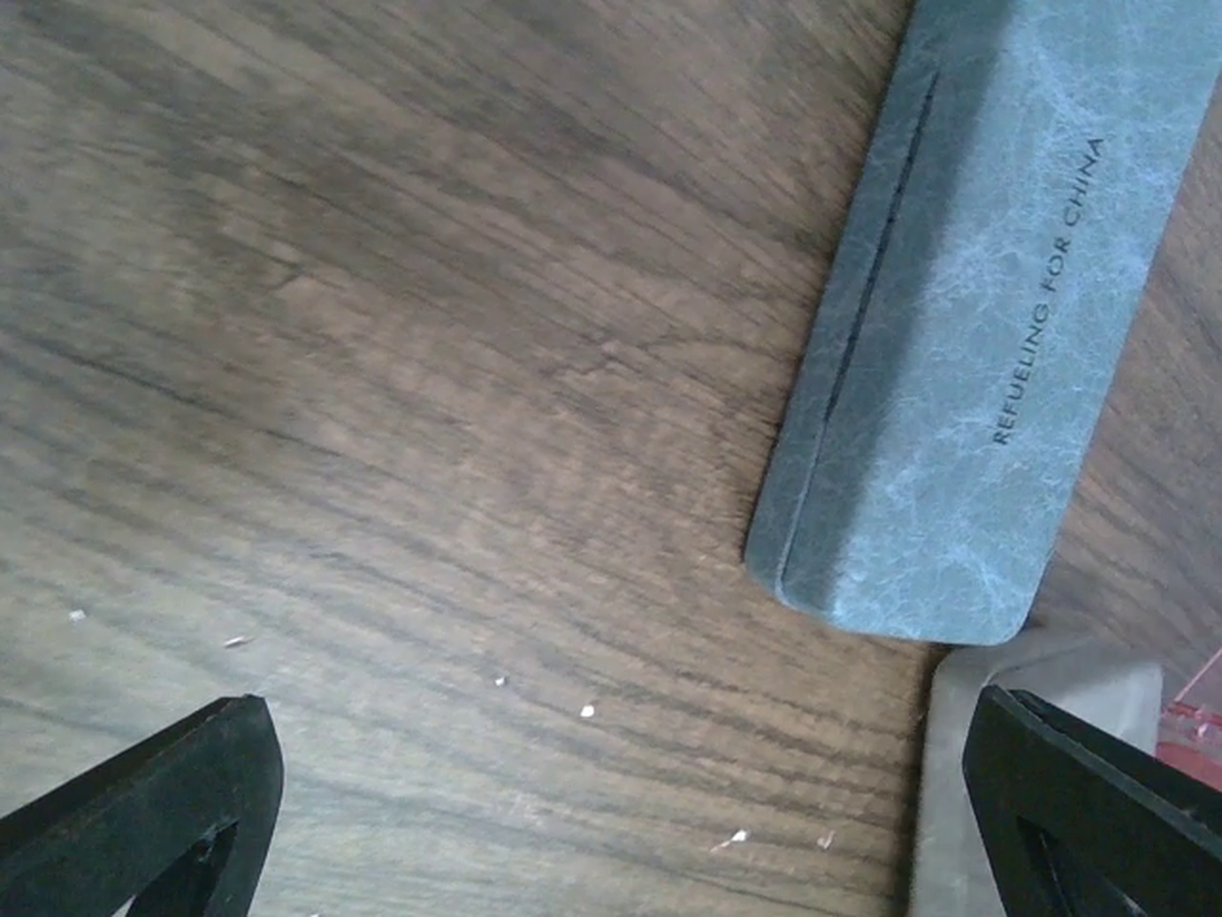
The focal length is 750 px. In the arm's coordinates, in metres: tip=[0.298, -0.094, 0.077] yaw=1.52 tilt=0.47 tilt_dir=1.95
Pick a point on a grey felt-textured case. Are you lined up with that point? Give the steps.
Grey felt-textured case: at (1037, 128)
Spot straight below the gripper: (482, 560)
Error right in the picture ≈ 0.108 m
Error up in the picture ≈ 0.085 m
Picture right, in the arm's axes = (cos(yaw), sin(yaw)) = (cos(1.52), sin(1.52)) = (0.051, 0.999)
Picture up, in the arm's axes = (-sin(yaw), cos(yaw)) = (-0.999, 0.051)
Move = error right × picture right + error up × picture up = 0.108 × (0.051, 0.999) + 0.085 × (-0.999, 0.051) = (-0.079, 0.112) m
Goal = tip + move = (0.298, -0.094) + (-0.079, 0.112) = (0.219, 0.018) m
Length of the move = √((-0.079)² + 0.112²) = 0.137 m
Lined up (within 0.02 m)? 0.137 ≥ 0.02, so no
